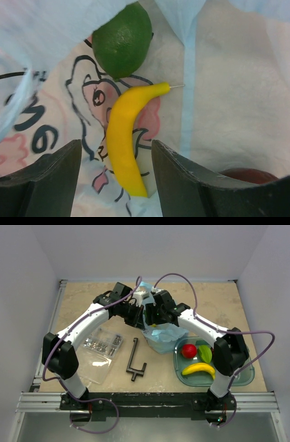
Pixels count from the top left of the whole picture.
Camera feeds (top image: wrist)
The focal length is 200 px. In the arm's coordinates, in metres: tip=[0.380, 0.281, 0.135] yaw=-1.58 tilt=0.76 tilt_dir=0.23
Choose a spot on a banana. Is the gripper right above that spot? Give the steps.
Banana: at (126, 136)
Spot straight below the gripper: (134, 126)
Offset right in the picture ≈ -0.008 m
Offset up in the picture ≈ -0.011 m
Picture right, in the arm's axes = (cos(yaw), sin(yaw)) = (cos(-1.58), sin(-1.58)) = (-0.009, -1.000)
Picture up, in the arm's axes = (-sin(yaw), cos(yaw)) = (1.000, -0.009)
Move = offset right × picture right + offset up × picture up = -0.008 × (-0.009, -1.000) + (-0.011) × (1.000, -0.009) = (-0.011, 0.008) m
Goal = tip + move = (0.380, 0.281) + (-0.011, 0.008) = (0.369, 0.289) m
Distance to move = √((-0.011)² + 0.008²) = 0.014 m
Lined up (within 0.02 m)? 0.014 < 0.02, so yes
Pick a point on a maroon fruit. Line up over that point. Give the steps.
Maroon fruit: at (248, 175)
Spot straight below the gripper: (134, 126)
Offset right in the picture ≈ 0.130 m
Offset up in the picture ≈ -0.052 m
Picture right, in the arm's axes = (cos(yaw), sin(yaw)) = (cos(-1.58), sin(-1.58)) = (-0.009, -1.000)
Picture up, in the arm's axes = (-sin(yaw), cos(yaw)) = (1.000, -0.009)
Move = offset right × picture right + offset up × picture up = 0.130 × (-0.009, -1.000) + (-0.052) × (1.000, -0.009) = (-0.053, -0.130) m
Goal = tip + move = (0.380, 0.281) + (-0.053, -0.130) = (0.327, 0.151) m
Distance to move = √((-0.053)² + (-0.130)²) = 0.140 m
Lined up before moving (within 0.02 m)? 0.140 ≥ 0.02, so no
